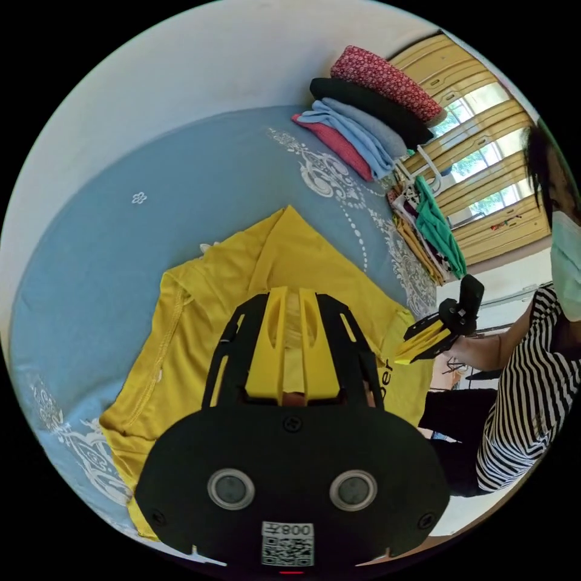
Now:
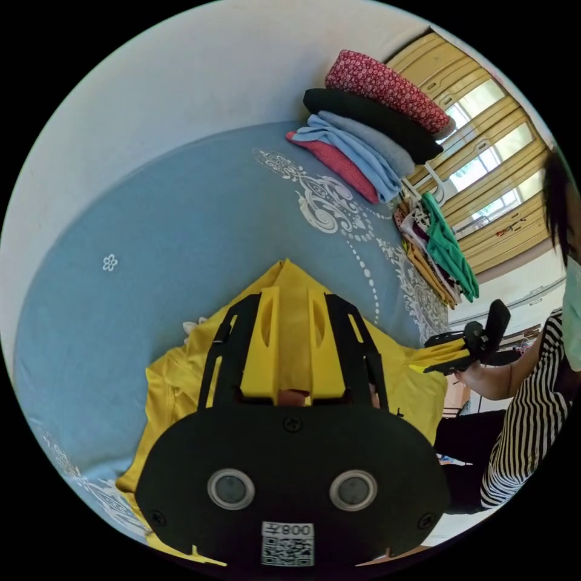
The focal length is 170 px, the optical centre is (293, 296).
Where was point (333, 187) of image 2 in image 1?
[331, 163]
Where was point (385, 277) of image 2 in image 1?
[375, 241]
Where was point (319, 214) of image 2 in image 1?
[317, 181]
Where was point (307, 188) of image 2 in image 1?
[308, 160]
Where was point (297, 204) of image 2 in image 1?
[299, 171]
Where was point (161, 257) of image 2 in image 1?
[185, 196]
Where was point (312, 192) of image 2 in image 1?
[312, 164]
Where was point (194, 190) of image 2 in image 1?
[213, 152]
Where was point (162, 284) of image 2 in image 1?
[185, 215]
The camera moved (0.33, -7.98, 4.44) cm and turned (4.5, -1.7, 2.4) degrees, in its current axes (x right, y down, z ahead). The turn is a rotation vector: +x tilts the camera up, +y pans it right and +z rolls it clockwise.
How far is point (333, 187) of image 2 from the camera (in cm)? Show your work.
In image 1: (331, 163)
Lens distortion: too large to triangulate
Depth ≈ 39.9 cm
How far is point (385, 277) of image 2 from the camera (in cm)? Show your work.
In image 1: (375, 241)
Lens distortion: too large to triangulate
Depth ≈ 37.2 cm
